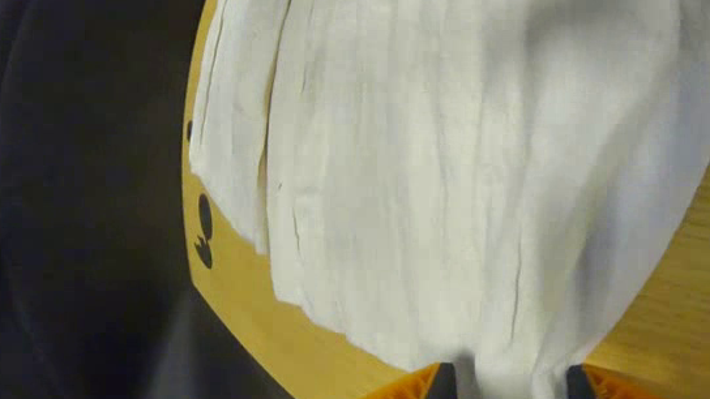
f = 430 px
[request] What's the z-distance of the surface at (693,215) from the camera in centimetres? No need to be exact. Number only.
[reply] 8
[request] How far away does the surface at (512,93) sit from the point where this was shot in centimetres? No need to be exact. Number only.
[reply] 12
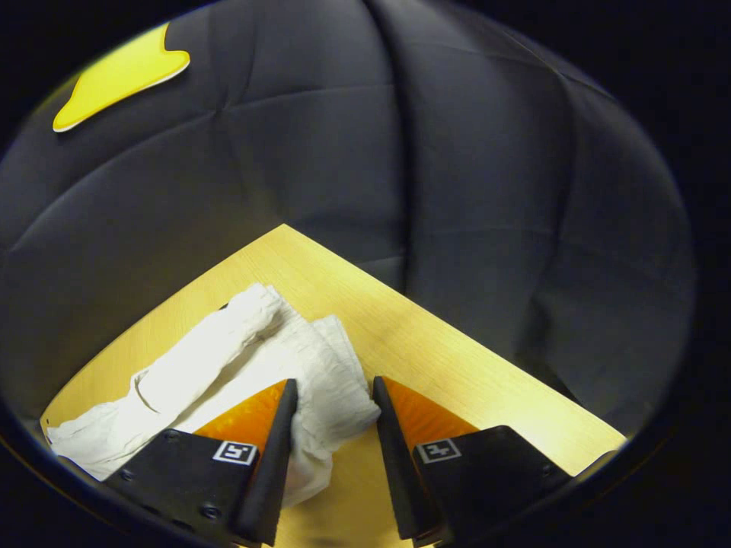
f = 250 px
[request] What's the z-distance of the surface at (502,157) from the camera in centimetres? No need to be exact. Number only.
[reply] 26
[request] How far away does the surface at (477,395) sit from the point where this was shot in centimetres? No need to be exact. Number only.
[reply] 15
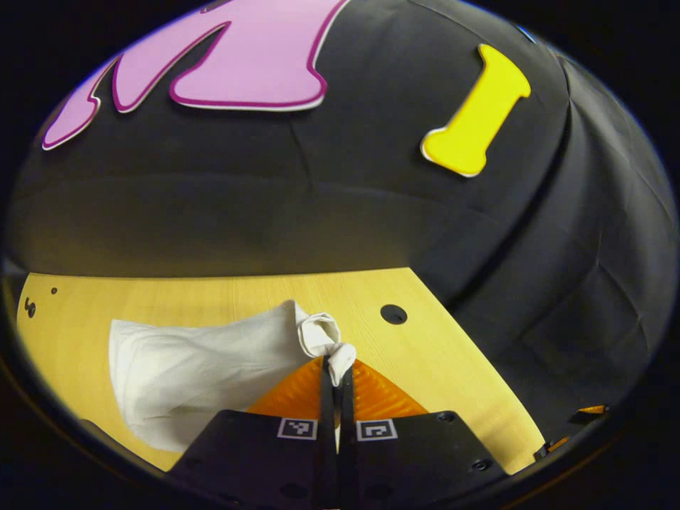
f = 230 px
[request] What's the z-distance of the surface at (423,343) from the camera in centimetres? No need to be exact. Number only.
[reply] 36
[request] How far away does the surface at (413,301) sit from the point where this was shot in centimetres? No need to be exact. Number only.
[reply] 44
